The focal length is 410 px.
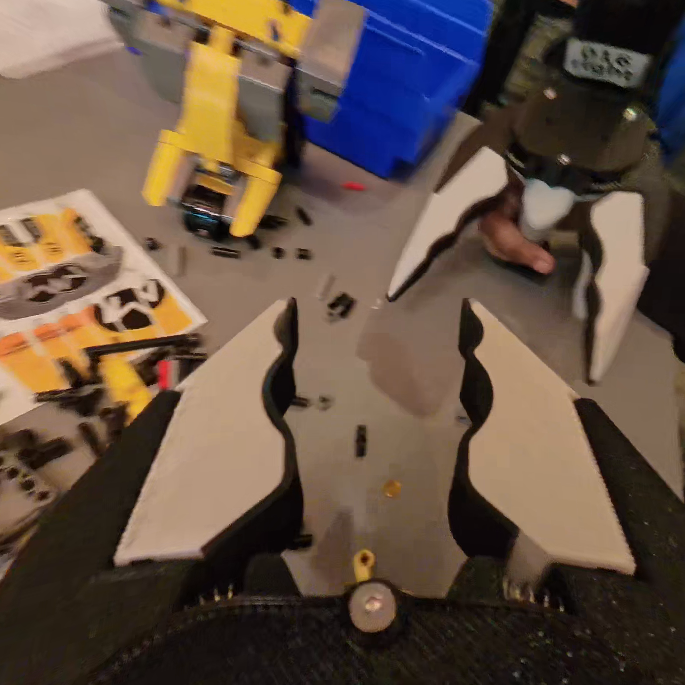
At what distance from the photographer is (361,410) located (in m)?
0.23

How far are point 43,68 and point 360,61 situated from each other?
249mm

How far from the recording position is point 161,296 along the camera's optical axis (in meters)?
0.24

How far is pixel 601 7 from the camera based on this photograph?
0.17m

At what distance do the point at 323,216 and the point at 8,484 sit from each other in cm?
23.8

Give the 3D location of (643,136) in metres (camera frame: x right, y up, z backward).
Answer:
(0.161, 0.109, -0.205)

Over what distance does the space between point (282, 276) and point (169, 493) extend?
209 mm

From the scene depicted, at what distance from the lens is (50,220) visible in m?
0.26

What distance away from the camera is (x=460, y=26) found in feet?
1.35

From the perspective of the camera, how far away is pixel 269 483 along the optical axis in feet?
0.24

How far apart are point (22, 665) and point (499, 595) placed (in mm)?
60

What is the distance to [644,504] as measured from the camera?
0.210 feet

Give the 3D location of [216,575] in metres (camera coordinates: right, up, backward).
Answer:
(-0.019, -0.036, -0.065)

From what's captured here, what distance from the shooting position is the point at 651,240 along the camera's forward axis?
7.64 inches

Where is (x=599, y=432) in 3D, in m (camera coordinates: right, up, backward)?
(0.052, -0.018, -0.078)

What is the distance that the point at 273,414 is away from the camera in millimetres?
90
